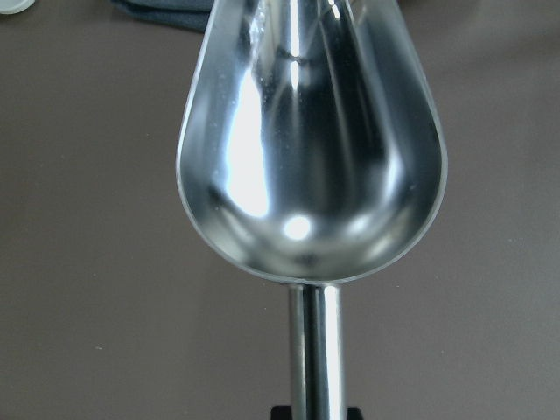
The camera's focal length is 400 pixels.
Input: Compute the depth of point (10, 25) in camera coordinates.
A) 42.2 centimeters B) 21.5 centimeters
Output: A
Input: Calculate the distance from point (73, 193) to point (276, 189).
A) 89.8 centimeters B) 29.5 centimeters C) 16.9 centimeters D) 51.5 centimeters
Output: B
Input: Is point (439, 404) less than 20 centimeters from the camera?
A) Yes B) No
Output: B
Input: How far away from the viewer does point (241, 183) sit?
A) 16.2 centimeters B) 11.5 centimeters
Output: A
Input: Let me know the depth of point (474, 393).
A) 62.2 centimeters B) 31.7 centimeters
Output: B
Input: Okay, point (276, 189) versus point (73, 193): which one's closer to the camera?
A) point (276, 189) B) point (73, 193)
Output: A
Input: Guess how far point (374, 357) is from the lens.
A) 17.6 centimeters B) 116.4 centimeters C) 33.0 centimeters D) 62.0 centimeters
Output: C
